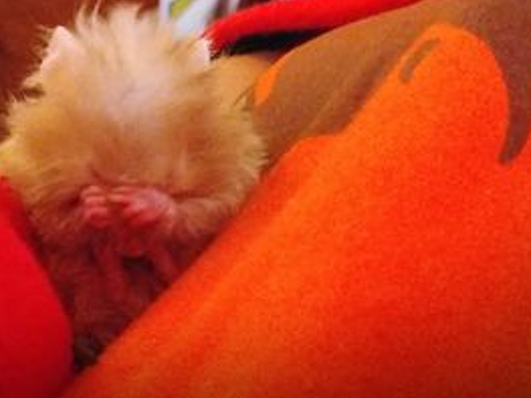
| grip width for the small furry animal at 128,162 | 9.1 cm. |
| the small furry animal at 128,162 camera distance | 36.6 cm. |
